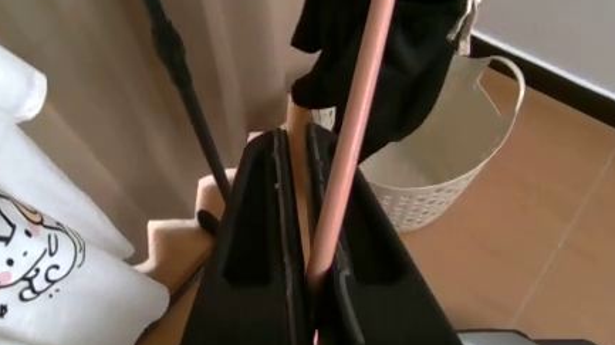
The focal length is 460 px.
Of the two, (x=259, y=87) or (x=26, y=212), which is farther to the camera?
(x=259, y=87)

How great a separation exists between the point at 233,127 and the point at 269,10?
31.8 cm

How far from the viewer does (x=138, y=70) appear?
835mm

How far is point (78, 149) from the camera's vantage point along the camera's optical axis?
864 mm

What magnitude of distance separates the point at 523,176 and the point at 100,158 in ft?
3.56

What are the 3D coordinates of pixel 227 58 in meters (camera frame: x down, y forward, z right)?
(-0.256, 1.021, -0.178)

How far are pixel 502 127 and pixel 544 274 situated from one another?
405 mm

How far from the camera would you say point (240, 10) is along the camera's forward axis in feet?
3.15

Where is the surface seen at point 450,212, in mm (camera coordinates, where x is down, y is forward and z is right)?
(104, 1274, 377)

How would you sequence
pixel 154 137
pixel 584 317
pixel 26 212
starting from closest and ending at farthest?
pixel 26 212, pixel 154 137, pixel 584 317

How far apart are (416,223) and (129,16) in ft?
2.60

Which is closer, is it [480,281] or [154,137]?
[154,137]

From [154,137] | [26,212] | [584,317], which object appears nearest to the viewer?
[26,212]

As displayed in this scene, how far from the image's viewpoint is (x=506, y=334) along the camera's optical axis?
0.87 m

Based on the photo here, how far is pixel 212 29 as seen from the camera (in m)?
0.92

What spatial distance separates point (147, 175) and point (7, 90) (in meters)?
0.47

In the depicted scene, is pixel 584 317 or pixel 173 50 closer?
pixel 173 50

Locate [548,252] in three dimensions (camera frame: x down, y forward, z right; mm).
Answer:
(195, 1208, 593)

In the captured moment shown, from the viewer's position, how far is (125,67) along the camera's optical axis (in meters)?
0.78

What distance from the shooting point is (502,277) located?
1.18 m

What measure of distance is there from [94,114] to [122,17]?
0.18m

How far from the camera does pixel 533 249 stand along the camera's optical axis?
121.4cm

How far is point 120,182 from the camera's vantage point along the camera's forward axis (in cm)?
102.8
